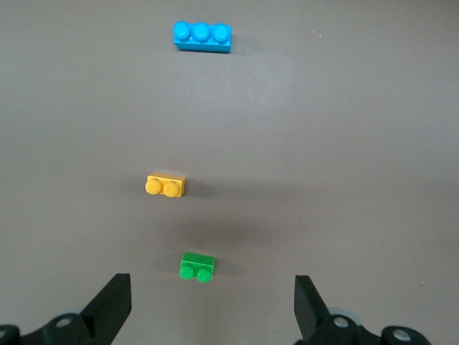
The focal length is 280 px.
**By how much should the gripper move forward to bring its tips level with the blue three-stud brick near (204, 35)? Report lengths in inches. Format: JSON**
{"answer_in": 11.8}

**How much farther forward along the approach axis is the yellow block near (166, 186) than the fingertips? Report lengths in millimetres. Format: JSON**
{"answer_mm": 324}

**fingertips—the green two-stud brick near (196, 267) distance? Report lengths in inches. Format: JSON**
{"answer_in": 15.1}

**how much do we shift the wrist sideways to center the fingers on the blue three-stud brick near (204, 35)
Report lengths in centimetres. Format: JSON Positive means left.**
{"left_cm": 3.4}

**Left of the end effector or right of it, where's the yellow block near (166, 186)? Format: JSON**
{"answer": "left"}

